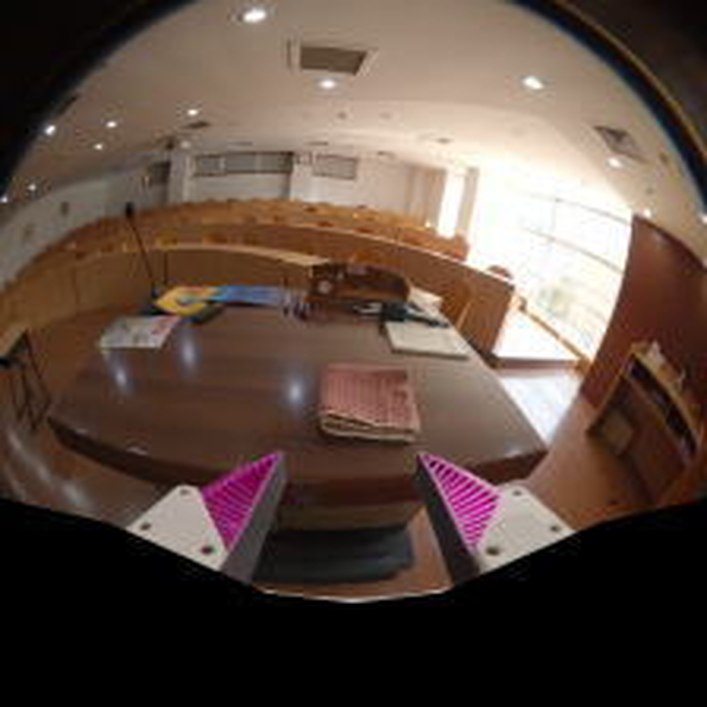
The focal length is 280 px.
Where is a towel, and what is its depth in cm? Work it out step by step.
Pixel: (355, 402)
Edges: (319, 399), (414, 405)
Apparent span = √((414 − 319)² + (405 − 399)²) = 95 px
True span ≈ 19.3 cm
Depth = focal length × true span ÷ apparent span = 280 × 19.3 ÷ 95 = 56.9 cm
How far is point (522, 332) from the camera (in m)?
3.584
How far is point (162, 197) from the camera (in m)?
5.426
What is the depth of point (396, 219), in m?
4.983
